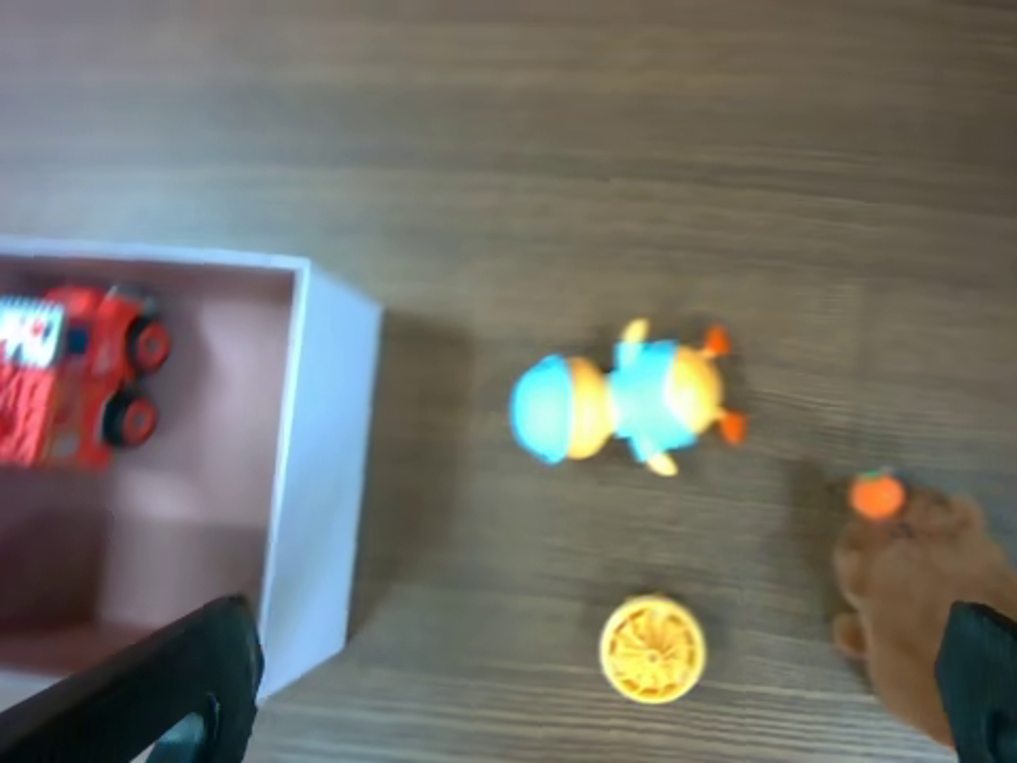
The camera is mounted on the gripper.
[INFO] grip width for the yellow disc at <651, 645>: 5.2 centimetres.
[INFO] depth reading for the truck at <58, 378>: 33.2 centimetres.
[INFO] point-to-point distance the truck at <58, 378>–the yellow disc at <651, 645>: 31.9 centimetres.
